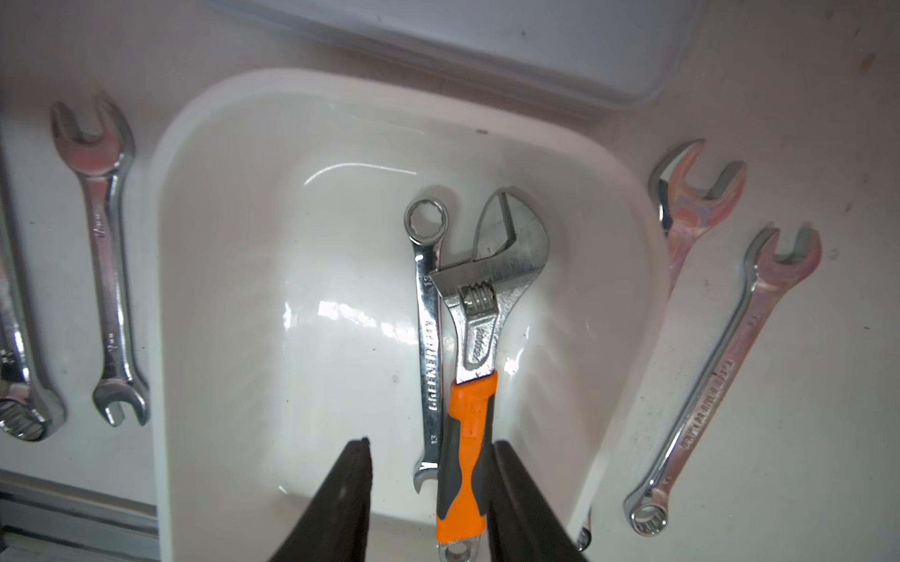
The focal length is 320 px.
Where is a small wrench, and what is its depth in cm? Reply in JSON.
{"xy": [426, 244], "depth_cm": 16.4}
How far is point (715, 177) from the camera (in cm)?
15.3
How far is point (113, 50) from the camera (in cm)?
15.1
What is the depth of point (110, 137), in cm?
16.0
